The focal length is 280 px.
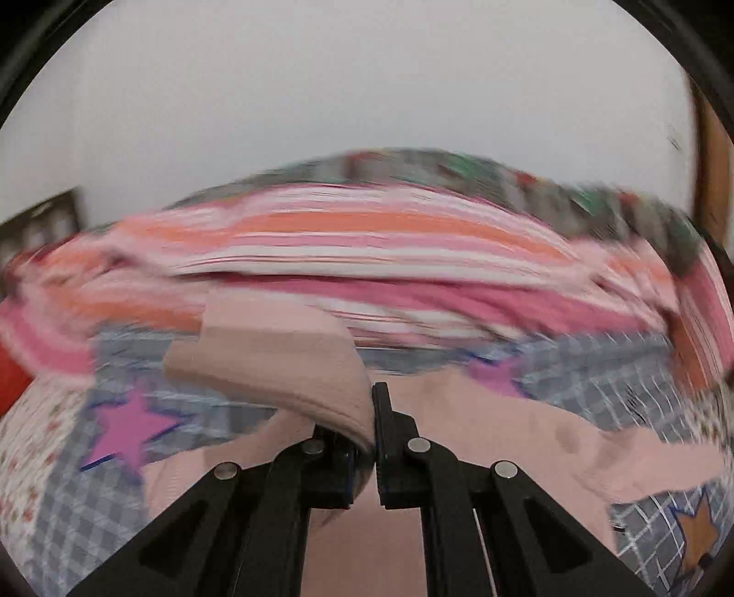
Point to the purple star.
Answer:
(124, 427)

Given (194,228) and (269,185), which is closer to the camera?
(194,228)

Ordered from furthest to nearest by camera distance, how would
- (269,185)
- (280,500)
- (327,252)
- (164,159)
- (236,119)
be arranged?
(164,159)
(236,119)
(269,185)
(327,252)
(280,500)

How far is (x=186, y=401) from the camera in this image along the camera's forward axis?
0.29m

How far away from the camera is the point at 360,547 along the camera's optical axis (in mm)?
174

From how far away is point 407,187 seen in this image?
36.5cm

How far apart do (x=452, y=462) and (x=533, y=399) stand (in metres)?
0.31

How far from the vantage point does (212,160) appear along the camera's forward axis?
46.5cm

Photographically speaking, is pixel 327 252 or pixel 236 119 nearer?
pixel 327 252

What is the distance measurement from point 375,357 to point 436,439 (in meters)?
0.12

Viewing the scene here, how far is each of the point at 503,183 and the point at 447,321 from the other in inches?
11.45

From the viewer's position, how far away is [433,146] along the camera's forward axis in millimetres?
426

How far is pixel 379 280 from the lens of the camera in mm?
314

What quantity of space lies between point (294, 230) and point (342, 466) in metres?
0.29

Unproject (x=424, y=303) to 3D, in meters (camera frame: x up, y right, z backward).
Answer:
(0.018, 0.071, -0.320)

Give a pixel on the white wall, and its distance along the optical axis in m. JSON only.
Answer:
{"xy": [367, 92], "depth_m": 0.387}

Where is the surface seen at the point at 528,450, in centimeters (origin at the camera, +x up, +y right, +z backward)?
(-14.3, 18.1, -24.7)

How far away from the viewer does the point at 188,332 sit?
1.044 ft

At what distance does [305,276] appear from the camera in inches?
12.35
